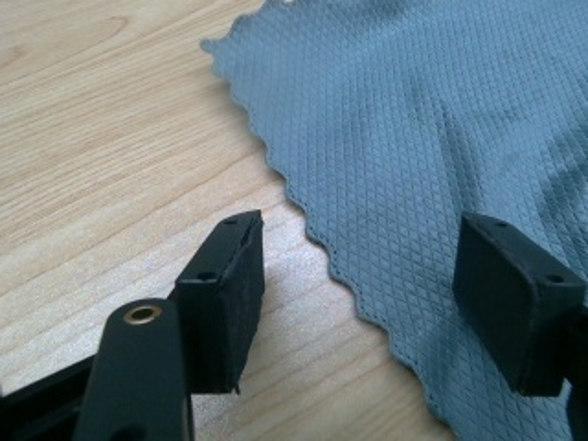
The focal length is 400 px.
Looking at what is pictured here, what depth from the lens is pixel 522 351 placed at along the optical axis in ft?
0.218

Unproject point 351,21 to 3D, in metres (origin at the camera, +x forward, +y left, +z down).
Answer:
(0.160, -0.024, -0.081)

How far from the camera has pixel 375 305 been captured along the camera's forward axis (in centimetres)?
10.5

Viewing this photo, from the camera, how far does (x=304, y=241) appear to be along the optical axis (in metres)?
0.116

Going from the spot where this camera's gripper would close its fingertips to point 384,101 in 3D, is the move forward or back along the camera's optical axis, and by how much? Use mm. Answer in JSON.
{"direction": "forward", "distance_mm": 30}

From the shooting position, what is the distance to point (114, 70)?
15.9 cm

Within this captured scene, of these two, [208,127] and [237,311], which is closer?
[237,311]

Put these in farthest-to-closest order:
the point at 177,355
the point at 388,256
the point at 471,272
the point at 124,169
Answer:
the point at 124,169
the point at 388,256
the point at 471,272
the point at 177,355

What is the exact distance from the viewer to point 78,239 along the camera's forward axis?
0.396ft

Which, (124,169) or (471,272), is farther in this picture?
(124,169)

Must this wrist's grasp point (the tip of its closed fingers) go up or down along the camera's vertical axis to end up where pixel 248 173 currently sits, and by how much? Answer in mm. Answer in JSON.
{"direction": "up", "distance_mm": 23}

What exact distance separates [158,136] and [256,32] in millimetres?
58

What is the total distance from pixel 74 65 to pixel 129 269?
97mm

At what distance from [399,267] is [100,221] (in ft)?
0.294

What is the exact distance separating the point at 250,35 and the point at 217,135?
1.86 inches

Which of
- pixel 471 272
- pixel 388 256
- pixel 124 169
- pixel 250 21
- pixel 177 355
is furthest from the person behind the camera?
pixel 250 21

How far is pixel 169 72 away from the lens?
0.515 ft

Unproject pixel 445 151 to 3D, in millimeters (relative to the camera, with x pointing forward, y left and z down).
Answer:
(128, -50, -23)

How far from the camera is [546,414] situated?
7.5 cm

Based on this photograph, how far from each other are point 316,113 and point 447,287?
0.079 meters

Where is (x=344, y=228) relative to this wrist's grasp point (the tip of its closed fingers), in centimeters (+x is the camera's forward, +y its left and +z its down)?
(0.5, 0.3, -0.5)

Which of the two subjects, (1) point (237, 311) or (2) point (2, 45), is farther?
(2) point (2, 45)

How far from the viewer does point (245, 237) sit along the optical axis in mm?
83

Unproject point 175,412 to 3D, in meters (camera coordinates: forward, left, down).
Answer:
(0.049, 0.014, 0.023)

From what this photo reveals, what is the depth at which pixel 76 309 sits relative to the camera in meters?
0.110

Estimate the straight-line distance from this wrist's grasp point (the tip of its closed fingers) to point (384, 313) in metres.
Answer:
0.020
